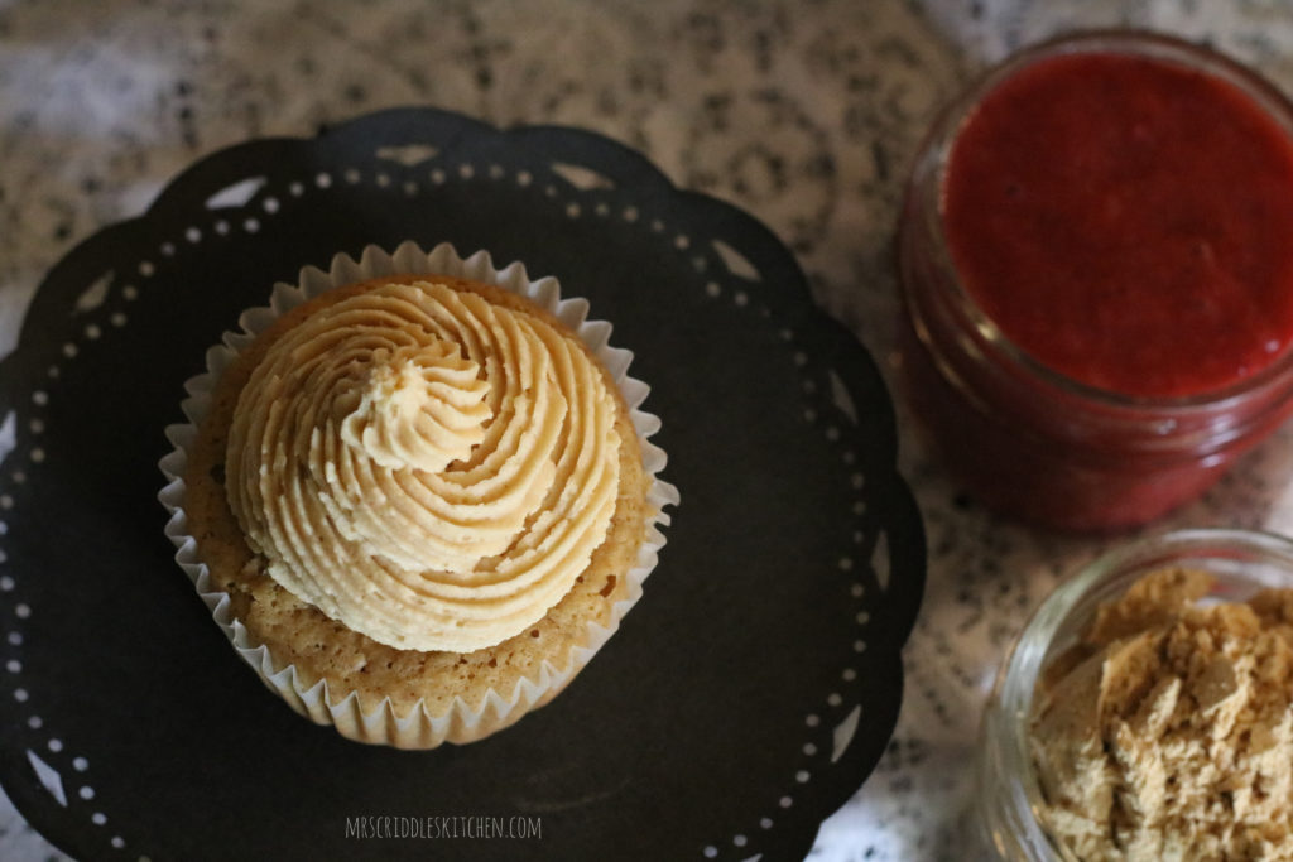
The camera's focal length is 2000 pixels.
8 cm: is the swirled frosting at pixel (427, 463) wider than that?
No.
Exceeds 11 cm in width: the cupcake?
No.
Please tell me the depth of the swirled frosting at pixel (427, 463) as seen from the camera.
Approximately 25.6 cm.
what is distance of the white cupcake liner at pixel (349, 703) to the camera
Approximately 27.5 cm.
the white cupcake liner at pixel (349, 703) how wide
Approximately 7.1 cm.
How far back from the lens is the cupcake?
Approximately 25.8 cm.
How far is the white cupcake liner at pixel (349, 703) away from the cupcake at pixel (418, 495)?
Approximately 3.6 cm.
